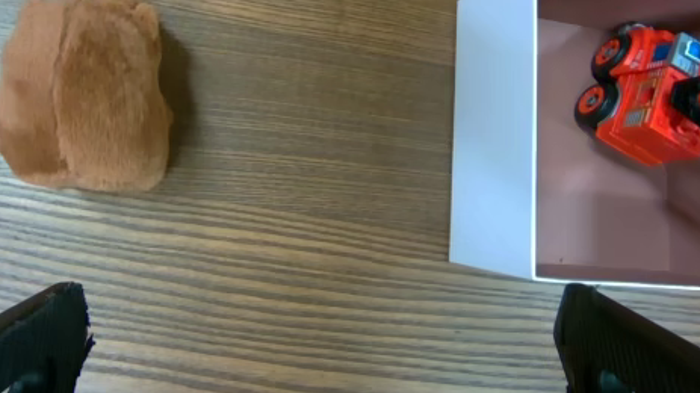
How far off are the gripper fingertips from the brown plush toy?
16.9 cm
